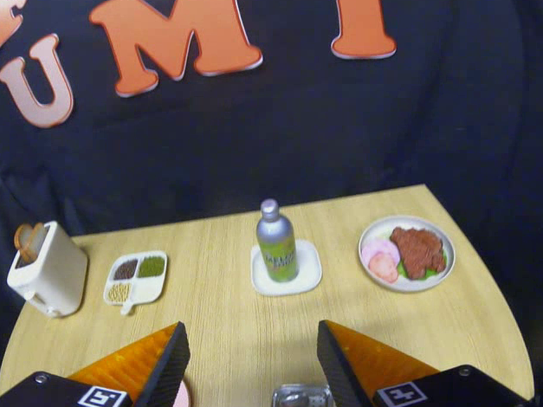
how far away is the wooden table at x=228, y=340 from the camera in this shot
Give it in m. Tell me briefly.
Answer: I'd say 0.423 meters.
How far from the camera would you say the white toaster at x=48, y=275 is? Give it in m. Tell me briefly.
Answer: That's 0.430 meters.
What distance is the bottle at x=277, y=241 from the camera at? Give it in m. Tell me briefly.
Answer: Approximately 0.430 meters.
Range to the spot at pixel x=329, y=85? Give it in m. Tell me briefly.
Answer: Roughly 0.578 meters.
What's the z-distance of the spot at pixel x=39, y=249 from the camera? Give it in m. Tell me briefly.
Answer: Close to 0.461 meters.
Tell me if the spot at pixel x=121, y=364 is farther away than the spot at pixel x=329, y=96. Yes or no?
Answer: no
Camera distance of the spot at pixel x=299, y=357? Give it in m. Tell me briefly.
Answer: I'd estimate 0.380 meters.
